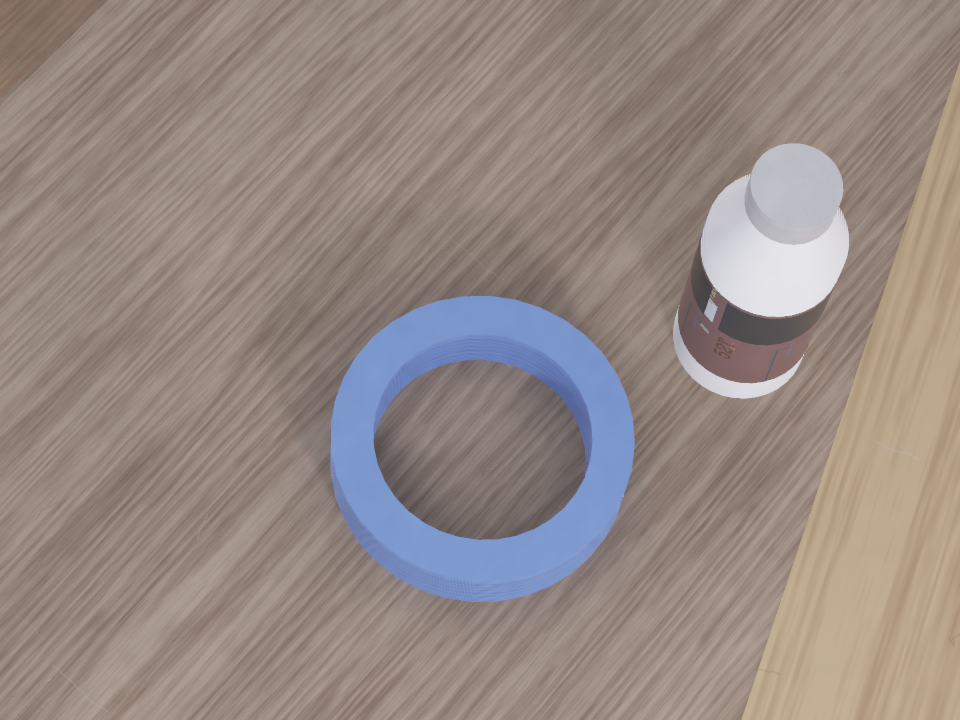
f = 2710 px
Along the camera's viewing axis, point 310,278 is 38.7 in out.
The depth at the bottle located at 763,273 is 34.9 in.
Seen from the camera, of point 18,2 and point 810,237 the further one is point 18,2.
In the real scene, the bottle located at 763,273 and point 812,279 are separated by 0.7 in, point to point.
